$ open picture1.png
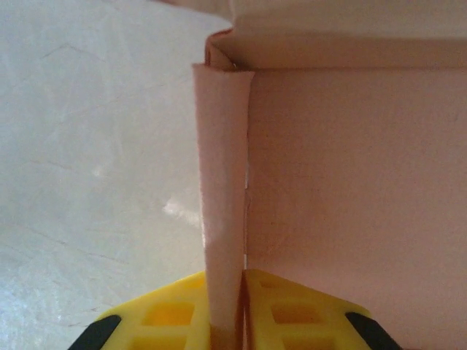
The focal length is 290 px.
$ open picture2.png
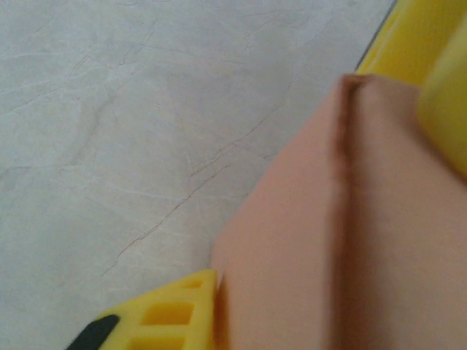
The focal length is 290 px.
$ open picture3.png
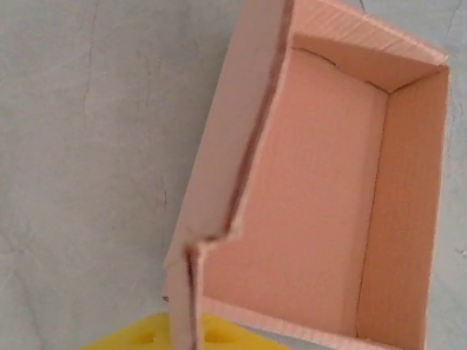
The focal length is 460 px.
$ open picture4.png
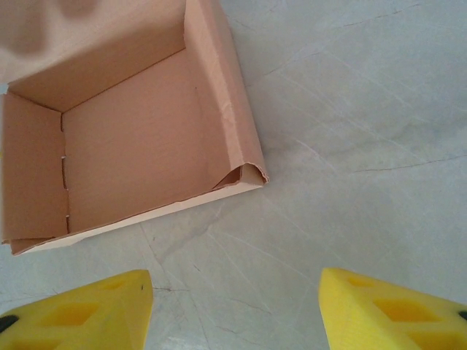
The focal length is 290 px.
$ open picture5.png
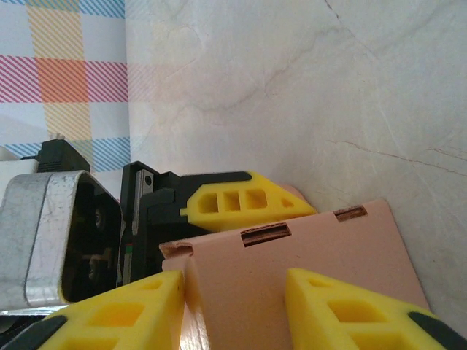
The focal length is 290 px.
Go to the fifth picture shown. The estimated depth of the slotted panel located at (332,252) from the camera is 11 centimeters.
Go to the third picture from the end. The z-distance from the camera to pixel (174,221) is 23 centimeters.
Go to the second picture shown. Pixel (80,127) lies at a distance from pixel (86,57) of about 4 centimeters.
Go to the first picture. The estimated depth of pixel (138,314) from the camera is 6 centimeters.
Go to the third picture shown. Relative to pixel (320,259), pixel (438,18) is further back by 7 centimeters.
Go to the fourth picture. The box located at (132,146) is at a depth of 19 centimeters.
